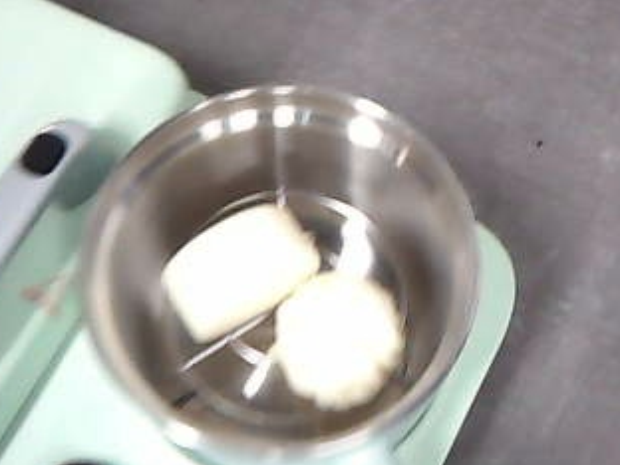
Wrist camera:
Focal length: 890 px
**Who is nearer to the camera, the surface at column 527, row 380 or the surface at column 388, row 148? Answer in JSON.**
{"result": "surface at column 388, row 148"}

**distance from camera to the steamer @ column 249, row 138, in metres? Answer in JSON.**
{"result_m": 0.379}

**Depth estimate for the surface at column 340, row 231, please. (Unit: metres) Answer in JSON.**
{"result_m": 0.388}

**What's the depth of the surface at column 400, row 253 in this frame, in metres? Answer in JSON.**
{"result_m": 0.370}

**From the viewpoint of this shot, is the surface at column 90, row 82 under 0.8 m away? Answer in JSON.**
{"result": true}

